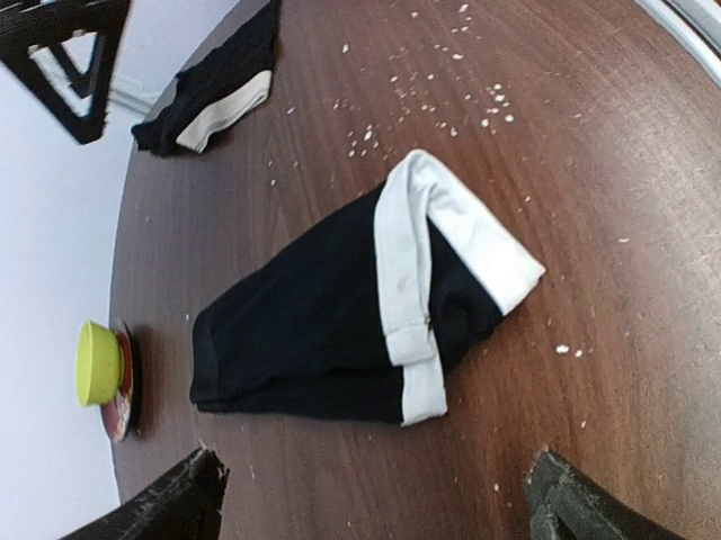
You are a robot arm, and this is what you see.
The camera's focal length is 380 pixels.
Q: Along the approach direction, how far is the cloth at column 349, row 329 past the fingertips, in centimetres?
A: 9.2 cm.
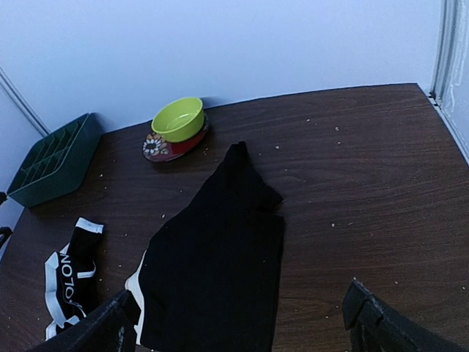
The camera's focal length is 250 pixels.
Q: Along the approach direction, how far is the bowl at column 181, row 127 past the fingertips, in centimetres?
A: 37.8 cm.
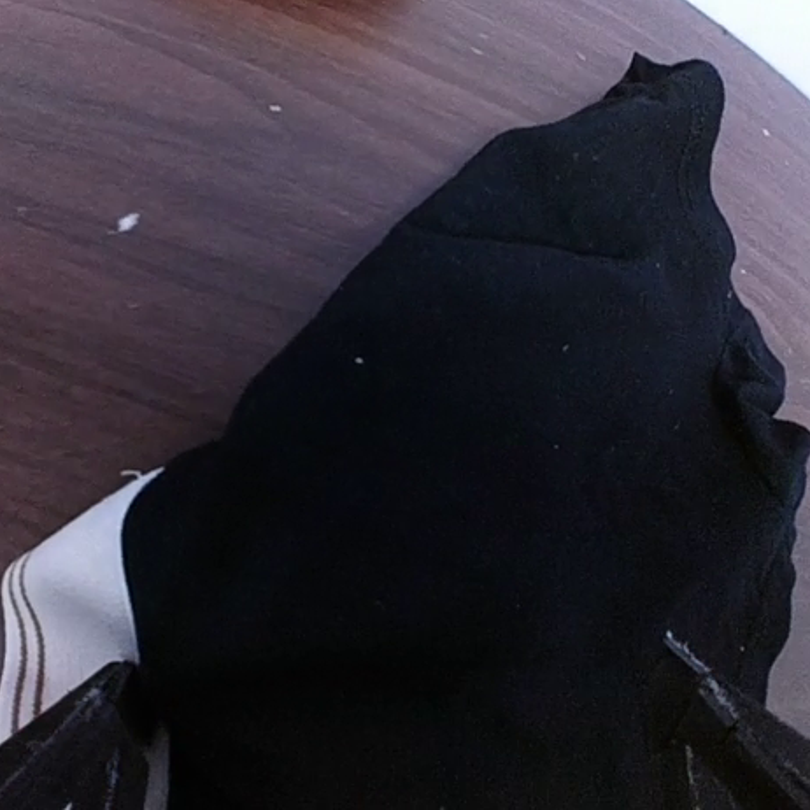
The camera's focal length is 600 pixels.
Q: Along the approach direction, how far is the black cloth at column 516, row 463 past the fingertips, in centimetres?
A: 5.4 cm.
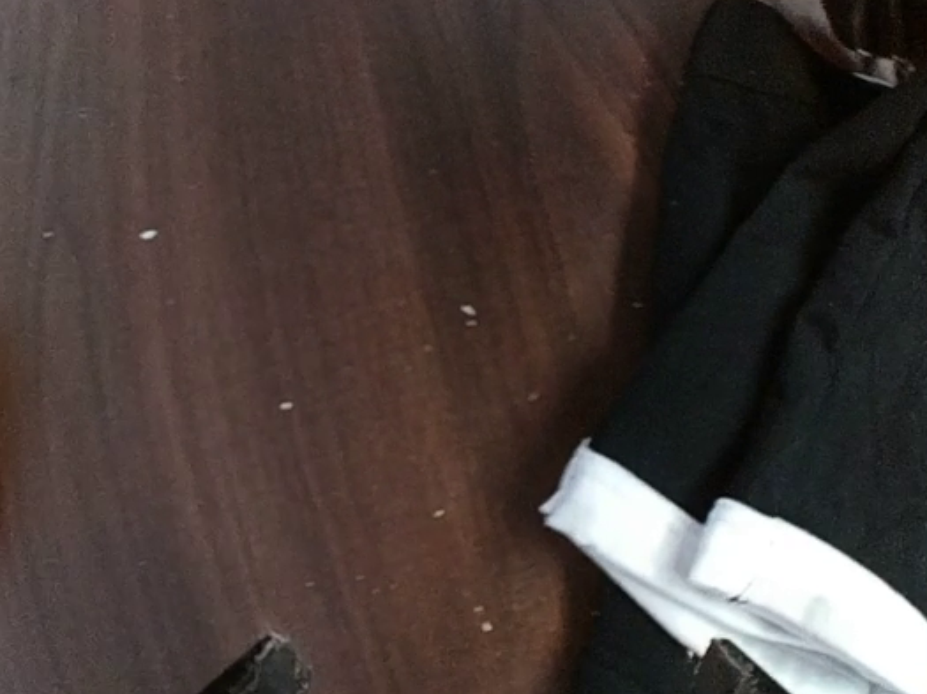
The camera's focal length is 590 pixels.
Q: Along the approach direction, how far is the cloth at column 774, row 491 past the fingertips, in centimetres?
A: 3.5 cm.
